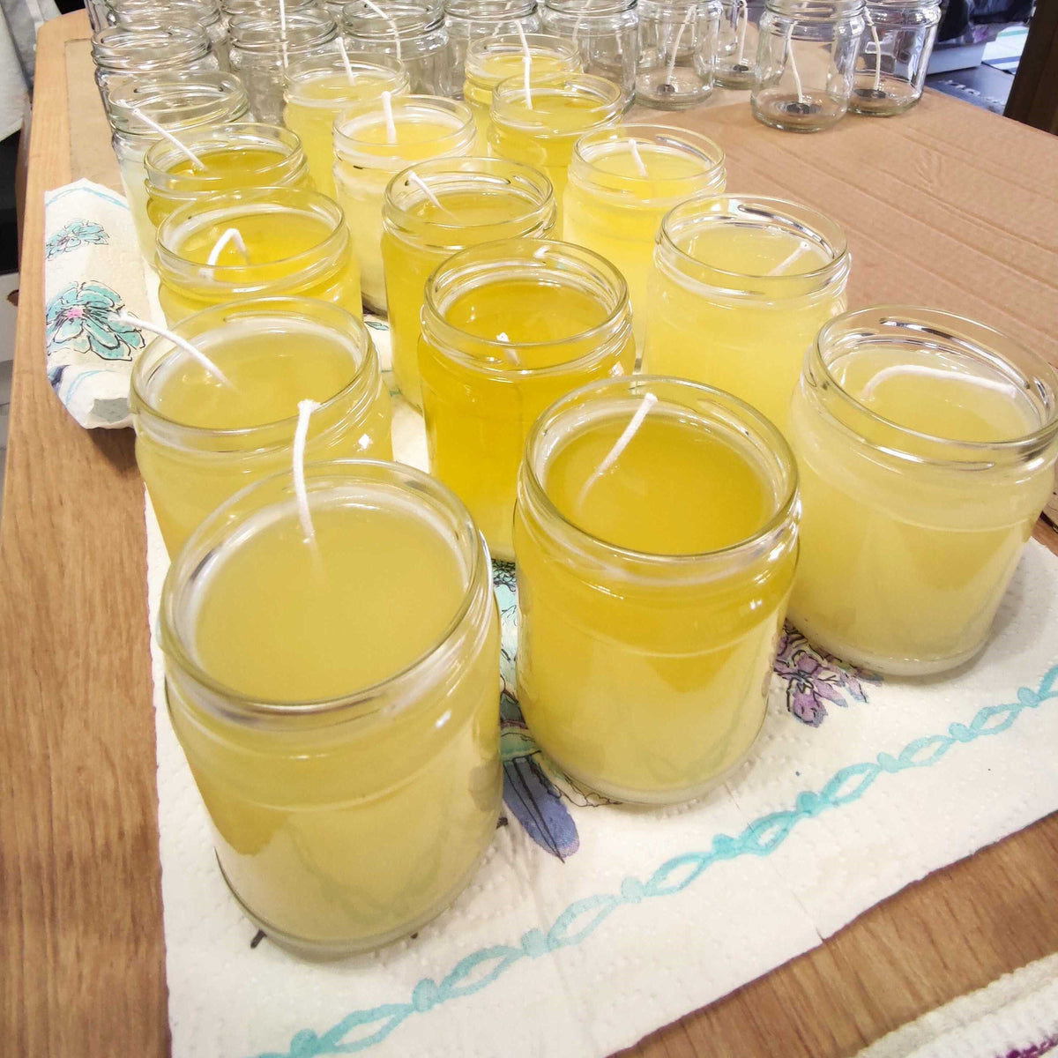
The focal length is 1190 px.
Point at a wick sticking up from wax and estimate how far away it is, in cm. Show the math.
Location: (300, 466)
Endpoints: (301, 400), (307, 541)
Size in pixels = sqrt((307 - 301)**2 + (541 - 400)**2) = 141 px
Actual size ~ 3.1 cm
Distance = focal length * actual size / size in pixels = 1190 * 3.1 / 141 = 26.2 cm
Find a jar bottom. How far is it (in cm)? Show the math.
Location: (360, 942)
Endpoints: (264, 935), (476, 873)
Size in pixels = sqrt((476 - 264)**2 + (935 - 873)**2) = 221 px
Actual size ~ 4.8 cm
Distance = focal length * actual size / size in pixels = 1190 * 4.8 / 221 = 25.8 cm
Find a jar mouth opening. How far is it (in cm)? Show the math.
Location: (286, 497)
Endpoints: (162, 646), (470, 517)
Size in pixels = sqrt((470 - 162)**2 + (646 - 517)**2) = 334 px
Actual size ~ 7.0 cm
Distance = focal length * actual size / size in pixels = 1190 * 7.0 / 334 = 24.9 cm
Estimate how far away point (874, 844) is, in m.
0.27
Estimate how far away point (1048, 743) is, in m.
0.29
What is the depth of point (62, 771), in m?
0.29
